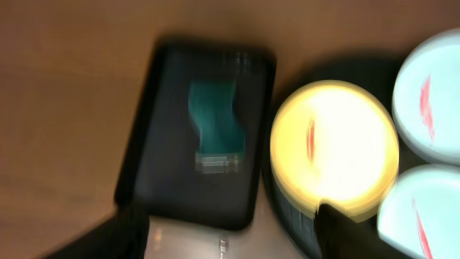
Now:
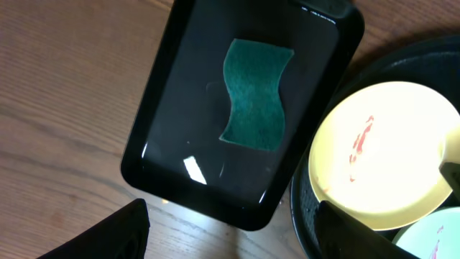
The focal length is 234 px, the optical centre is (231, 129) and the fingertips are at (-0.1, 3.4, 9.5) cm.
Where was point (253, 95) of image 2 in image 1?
[213, 118]
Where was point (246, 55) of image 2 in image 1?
[202, 92]
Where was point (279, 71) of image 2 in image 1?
[229, 98]
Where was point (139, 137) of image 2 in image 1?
[129, 174]
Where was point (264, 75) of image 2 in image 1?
[218, 103]
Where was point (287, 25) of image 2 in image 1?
[228, 70]
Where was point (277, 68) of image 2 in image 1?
[227, 96]
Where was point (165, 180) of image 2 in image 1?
[157, 208]
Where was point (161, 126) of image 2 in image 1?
[147, 164]
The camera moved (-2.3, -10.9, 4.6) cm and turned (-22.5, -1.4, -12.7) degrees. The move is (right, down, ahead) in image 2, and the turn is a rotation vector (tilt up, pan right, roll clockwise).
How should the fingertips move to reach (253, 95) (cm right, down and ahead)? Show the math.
Same point in image 1: (213, 118)
Lens distortion: small
With the camera's turn undone = (213, 118) rotated by (22.5, 1.4, 12.7) degrees = (231, 16)
Shift in y = 16 - 95 = -79 px
Pixels from centre = 16 - 129 = -113 px
Depth = (focal length * move down - pixels from centre * move ahead) / shift = (234 * (-10.9) - (-113) * 4.6) / (-79) = (-2550.6 - (-519.8)) / (-79) = -2030.8 / (-79) = 25.7 cm
Right of the camera = (x - centre x) * depth / focal length = (253 - 231) * 25.7 / 234 = 2.4 cm
Down from the camera = (y - centre y) * depth / focal length = (95 - 129) * 25.7 / 234 = -3.7 cm
From the fingertips = (right, down, depth) - fingertips = (2.4, -3.7, 25.7) - (-0.1, 3.4, 9.5) = (2.5, -7.1, 16.2) cm
Between the fingers? no
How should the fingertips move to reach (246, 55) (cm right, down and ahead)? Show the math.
Same point in image 1: (202, 92)
Lens distortion: small
With the camera's turn undone = (202, 92) rotated by (22.5, 1.4, 12.7) degrees = (225, -19)
Shift in y = -19 - 55 = -74 px
Pixels from centre = -19 - 129 = -148 px
Depth = (focal length * move down - pixels from centre * move ahead) / shift = (234 * (-10.9) - (-148) * 4.6) / (-74) = (-2550.6 - (-680.8)) / (-74) = -1869.8 / (-74) = 25.3 cm
Right of the camera = (x - centre x) * depth / focal length = (246 - 231) * 25.3 / 234 = 1.6 cm
Down from the camera = (y - centre y) * depth / focal length = (55 - 129) * 25.3 / 234 = -8.0 cm
From the fingertips = (right, down, depth) - fingertips = (1.6, -8.0, 25.3) - (-0.1, 3.4, 9.5) = (1.7, -11.4, 15.8) cm
Between the fingers? no
